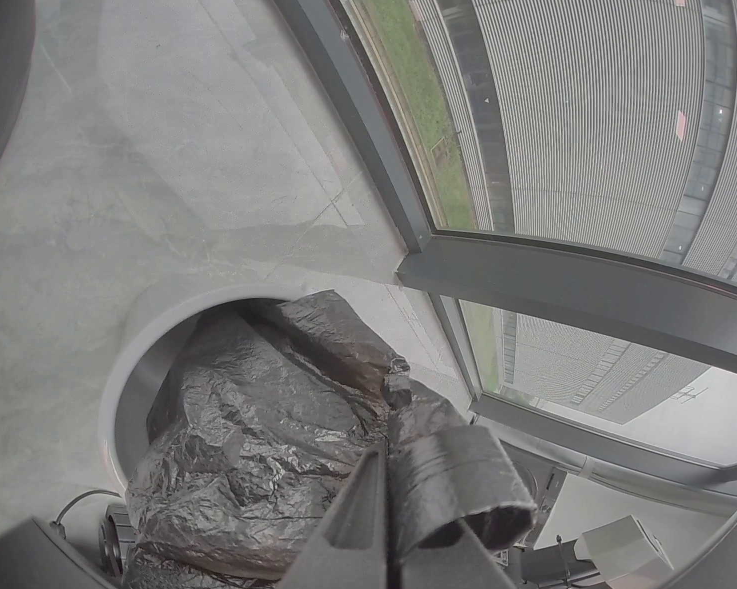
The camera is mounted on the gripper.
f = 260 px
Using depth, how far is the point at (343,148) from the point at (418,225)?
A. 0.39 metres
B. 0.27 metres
B.
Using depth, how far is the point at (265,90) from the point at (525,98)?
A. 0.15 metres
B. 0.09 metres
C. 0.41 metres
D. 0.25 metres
C.
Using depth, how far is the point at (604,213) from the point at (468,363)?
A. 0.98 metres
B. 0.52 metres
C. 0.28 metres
A.
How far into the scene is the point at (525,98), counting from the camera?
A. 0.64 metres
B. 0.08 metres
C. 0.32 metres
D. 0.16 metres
C.
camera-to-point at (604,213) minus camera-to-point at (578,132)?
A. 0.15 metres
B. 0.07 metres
B.
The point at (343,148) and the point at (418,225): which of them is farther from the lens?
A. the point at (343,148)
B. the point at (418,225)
B.
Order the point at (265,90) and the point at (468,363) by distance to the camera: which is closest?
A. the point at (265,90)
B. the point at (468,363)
A.
